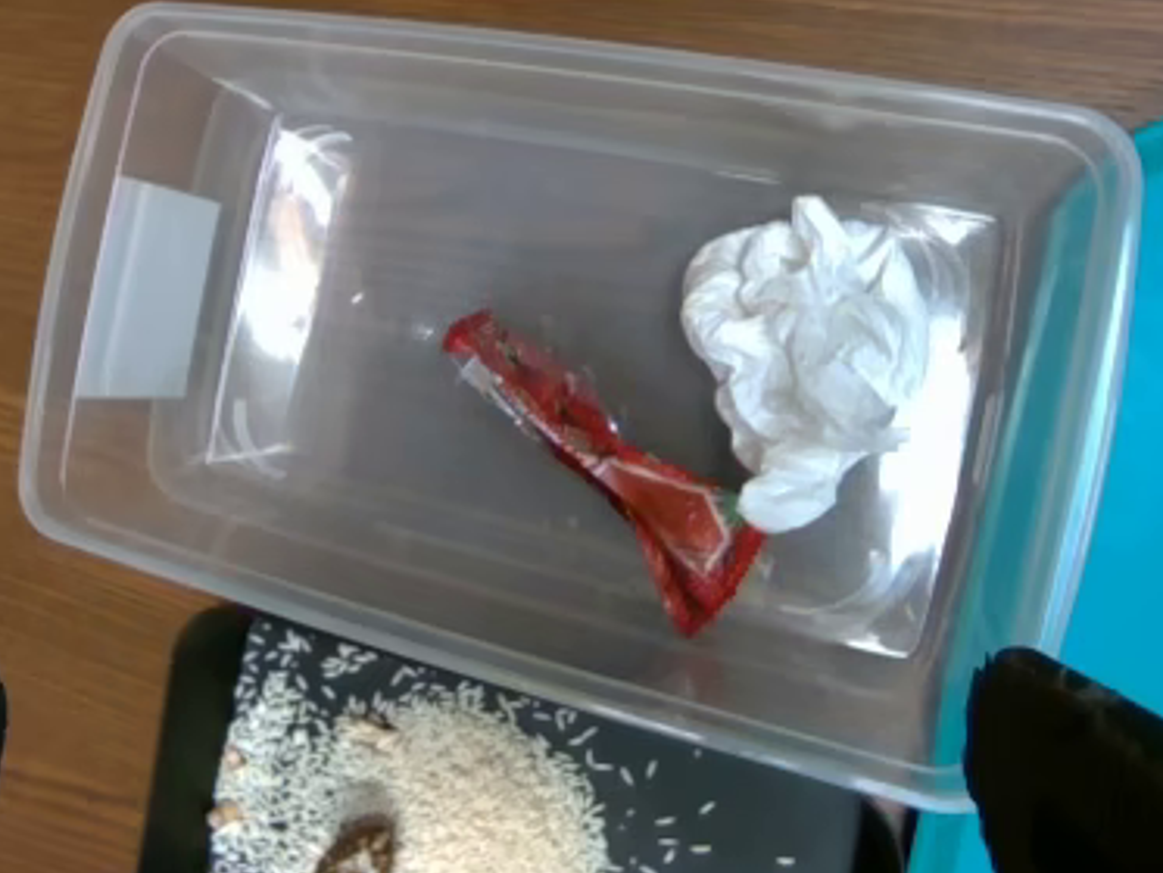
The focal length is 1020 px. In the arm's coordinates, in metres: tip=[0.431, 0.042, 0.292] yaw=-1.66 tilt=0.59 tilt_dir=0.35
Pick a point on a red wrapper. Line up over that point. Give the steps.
Red wrapper: at (696, 544)
Going straight down, the gripper lands at: (697, 482)
Gap right in the image: about 0.000 m
Gap up in the image: about -0.022 m
Image right, in the arm's axes = (cos(yaw), sin(yaw)) = (cos(-1.66), sin(-1.66)) = (-0.089, -0.996)
Image up, in the arm's axes = (-sin(yaw), cos(yaw)) = (0.996, -0.089)
Move = gap right * image right + gap up * image up = 0.000 * (-0.089, -0.996) + (-0.022) * (0.996, -0.089) = (-0.022, 0.002) m
Goal = tip + move = (0.431, 0.042) + (-0.022, 0.002) = (0.409, 0.044) m
Distance to move = sqrt((-0.022)^2 + 0.002^2) = 0.022 m
Already lined up (within 0.02 m)? 0.022 >= 0.02, so no
